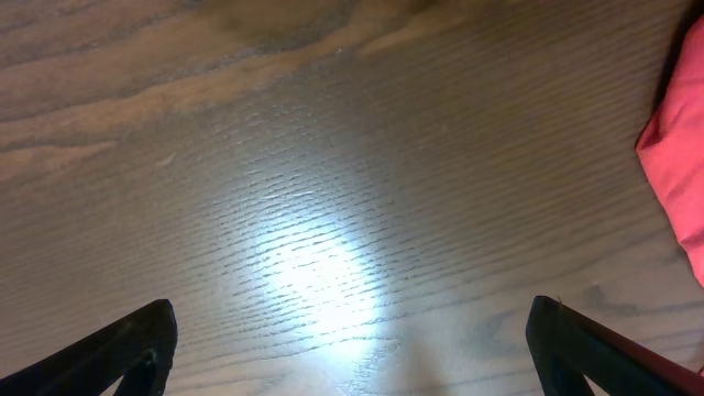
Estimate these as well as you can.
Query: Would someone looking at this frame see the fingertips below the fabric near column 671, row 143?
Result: yes
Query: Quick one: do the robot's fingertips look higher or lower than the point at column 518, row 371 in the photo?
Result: higher
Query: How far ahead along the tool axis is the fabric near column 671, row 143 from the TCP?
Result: 11.8 cm
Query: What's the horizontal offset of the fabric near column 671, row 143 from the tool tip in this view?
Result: 17.6 cm to the right
